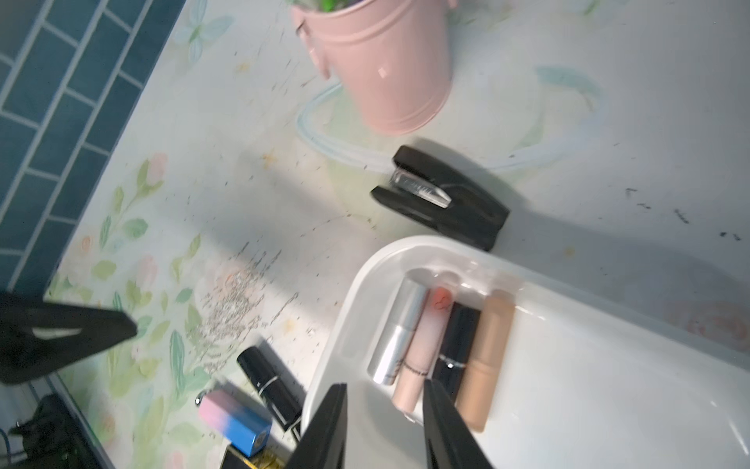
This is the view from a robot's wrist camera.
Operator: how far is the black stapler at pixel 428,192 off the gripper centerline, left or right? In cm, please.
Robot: 3.8 cm to the right, more or less.
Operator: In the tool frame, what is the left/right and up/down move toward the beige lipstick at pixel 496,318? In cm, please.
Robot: Move 8.1 cm to the right and 3.9 cm down.
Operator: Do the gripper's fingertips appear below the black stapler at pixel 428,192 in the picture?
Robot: Yes.
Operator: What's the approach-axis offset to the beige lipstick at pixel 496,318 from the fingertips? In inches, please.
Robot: Around 3.2 in forward.
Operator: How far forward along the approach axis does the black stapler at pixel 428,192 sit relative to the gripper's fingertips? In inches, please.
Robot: Still 5.4 in.
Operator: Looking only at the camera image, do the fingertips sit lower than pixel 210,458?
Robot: No.
